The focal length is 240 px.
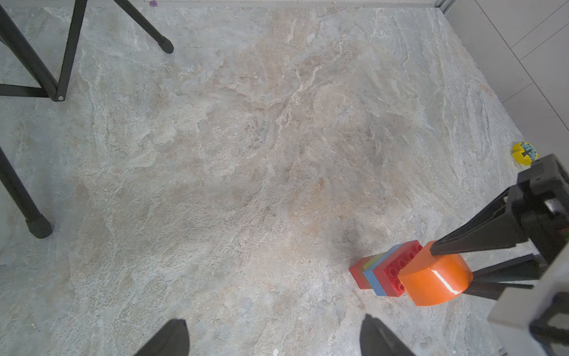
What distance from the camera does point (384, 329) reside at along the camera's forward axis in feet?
0.267

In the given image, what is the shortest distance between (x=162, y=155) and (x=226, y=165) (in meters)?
0.090

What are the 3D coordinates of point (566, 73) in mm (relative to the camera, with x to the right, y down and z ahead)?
(613, -211, 562)

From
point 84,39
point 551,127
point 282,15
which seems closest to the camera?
point 84,39

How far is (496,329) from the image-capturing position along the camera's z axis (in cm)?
14.4

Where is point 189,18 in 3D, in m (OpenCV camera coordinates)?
(-0.175, -0.270, 0.449)

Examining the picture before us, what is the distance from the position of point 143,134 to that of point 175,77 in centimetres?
10.8

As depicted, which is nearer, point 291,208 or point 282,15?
point 291,208

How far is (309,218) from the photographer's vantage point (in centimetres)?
36.8

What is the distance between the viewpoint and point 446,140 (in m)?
0.513

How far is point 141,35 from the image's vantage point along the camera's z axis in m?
0.409

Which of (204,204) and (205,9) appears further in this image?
(205,9)

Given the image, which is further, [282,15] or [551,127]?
[551,127]

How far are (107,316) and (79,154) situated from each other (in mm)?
197

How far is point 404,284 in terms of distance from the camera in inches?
10.21

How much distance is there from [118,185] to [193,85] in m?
0.187

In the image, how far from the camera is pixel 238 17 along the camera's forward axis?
19.00 inches

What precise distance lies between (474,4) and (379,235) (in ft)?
2.289

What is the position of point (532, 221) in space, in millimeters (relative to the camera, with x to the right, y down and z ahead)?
(178, 30, 180)

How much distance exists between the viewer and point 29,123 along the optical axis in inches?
12.28

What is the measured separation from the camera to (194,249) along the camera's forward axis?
0.309 m

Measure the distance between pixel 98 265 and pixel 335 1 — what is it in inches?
26.04

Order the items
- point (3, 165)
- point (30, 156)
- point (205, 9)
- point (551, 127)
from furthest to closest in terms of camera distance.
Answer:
point (551, 127), point (205, 9), point (30, 156), point (3, 165)
